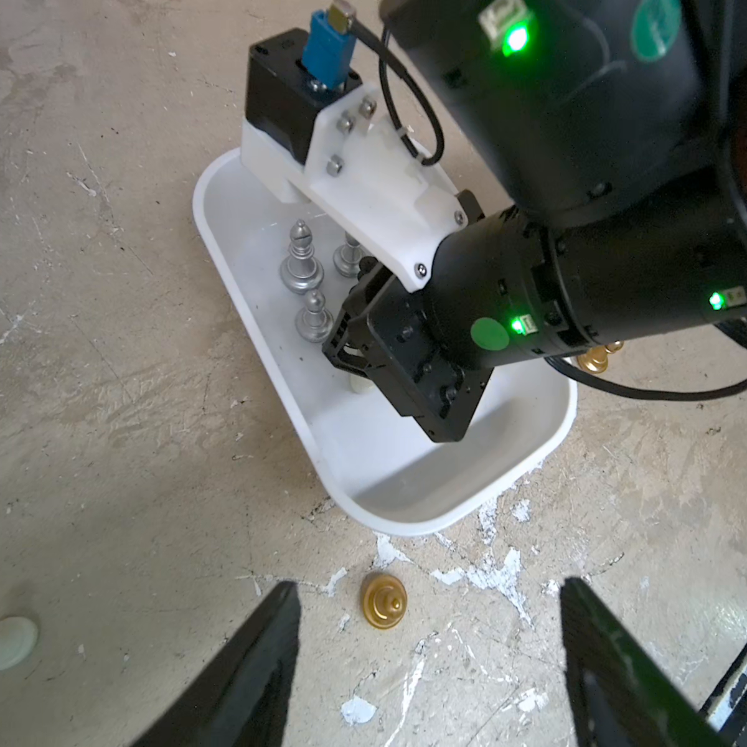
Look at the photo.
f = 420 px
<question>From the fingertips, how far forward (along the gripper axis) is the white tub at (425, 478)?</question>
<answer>In the gripper's forward direction, the gap from the tips to the white tub at (425, 478) measures 15 cm.</answer>
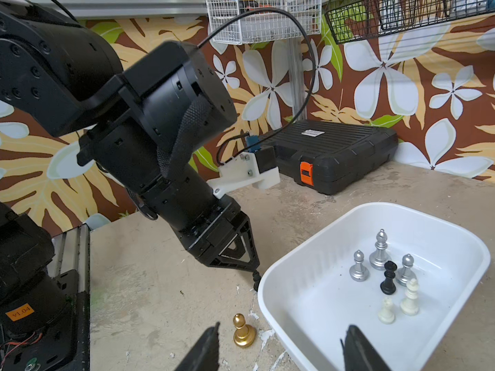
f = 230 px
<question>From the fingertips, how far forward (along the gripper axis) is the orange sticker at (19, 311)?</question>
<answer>In the gripper's forward direction, the gap from the tips to the orange sticker at (19, 311) measures 15 cm.</answer>
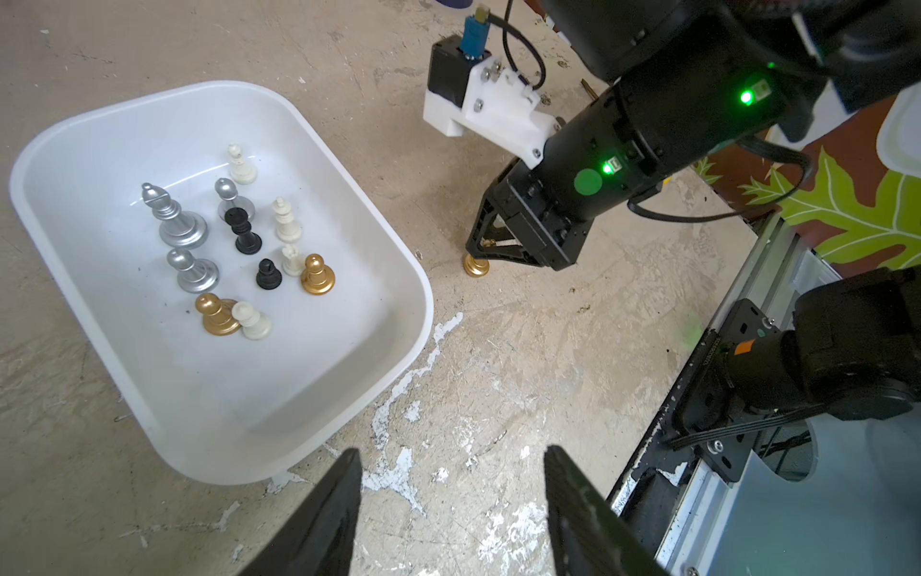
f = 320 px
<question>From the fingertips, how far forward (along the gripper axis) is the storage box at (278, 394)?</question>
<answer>In the gripper's forward direction, the gap from the tips to the storage box at (278, 394) measures 11 cm.</answer>
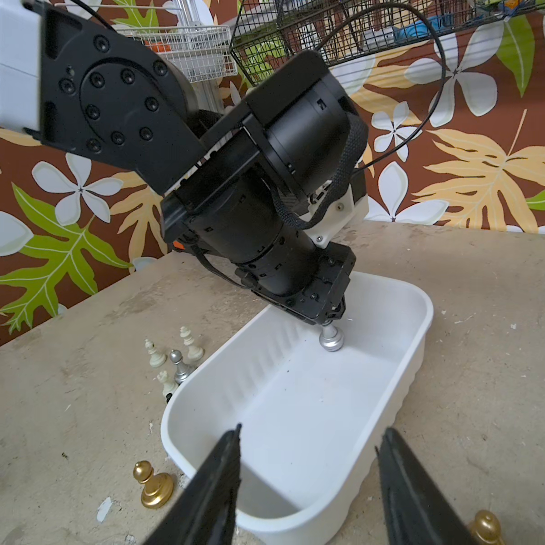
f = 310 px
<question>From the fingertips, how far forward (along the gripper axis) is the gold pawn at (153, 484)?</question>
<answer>In the gripper's forward direction, the gap from the tips to the gold pawn at (153, 484) measures 9 cm.</answer>
